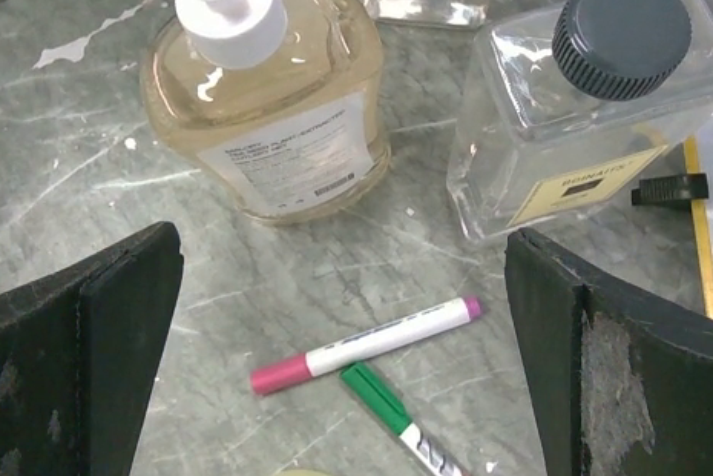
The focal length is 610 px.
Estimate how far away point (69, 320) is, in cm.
8.9
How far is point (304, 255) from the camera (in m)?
0.333
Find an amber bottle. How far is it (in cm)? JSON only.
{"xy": [270, 108], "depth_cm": 20.4}
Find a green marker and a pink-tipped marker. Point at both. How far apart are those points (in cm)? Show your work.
Green marker: at (393, 407), depth ≈ 29.4 cm
Pink-tipped marker: at (362, 346), depth ≈ 30.6 cm
Gap across the image ≈ 3.1 cm
Depth gap = 30.6 − 29.4 = 1.2 cm
Straight-line distance = √(gap across the image² + depth gap²) = √(3.1² + 1.2²) = 3.3 cm
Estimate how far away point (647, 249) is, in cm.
32.1
